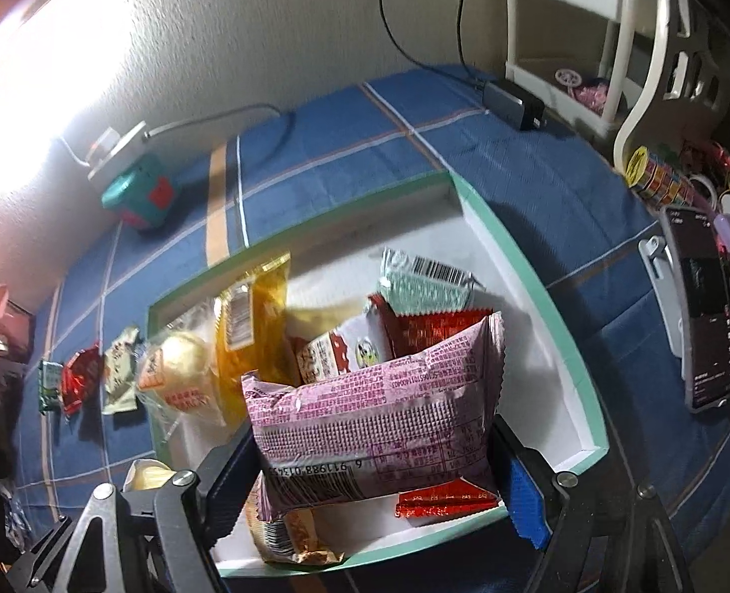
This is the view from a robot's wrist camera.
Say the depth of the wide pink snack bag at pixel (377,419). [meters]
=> 0.086 meters
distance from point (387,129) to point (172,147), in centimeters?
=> 31.5 centimeters
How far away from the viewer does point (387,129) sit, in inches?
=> 12.4 inches
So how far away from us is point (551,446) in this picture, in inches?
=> 6.0 inches
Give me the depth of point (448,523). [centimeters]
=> 13.8 centimeters
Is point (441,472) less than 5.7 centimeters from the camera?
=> no
